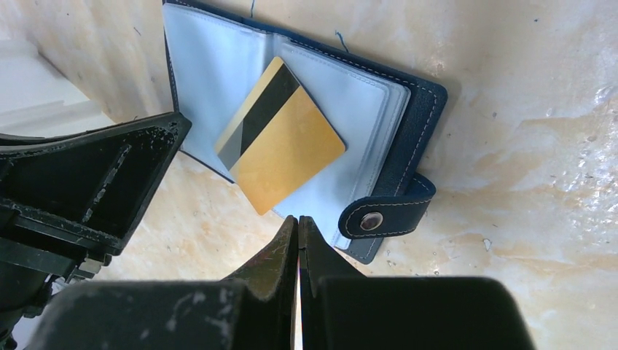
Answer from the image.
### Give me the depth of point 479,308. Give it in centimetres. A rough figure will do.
approximately 3 cm

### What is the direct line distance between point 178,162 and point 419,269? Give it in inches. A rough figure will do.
approximately 7 in

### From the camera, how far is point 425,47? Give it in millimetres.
approximately 120 mm

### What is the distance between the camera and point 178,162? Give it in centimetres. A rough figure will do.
approximately 24 cm

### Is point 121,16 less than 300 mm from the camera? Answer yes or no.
yes

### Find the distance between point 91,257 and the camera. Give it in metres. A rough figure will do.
approximately 0.16 m

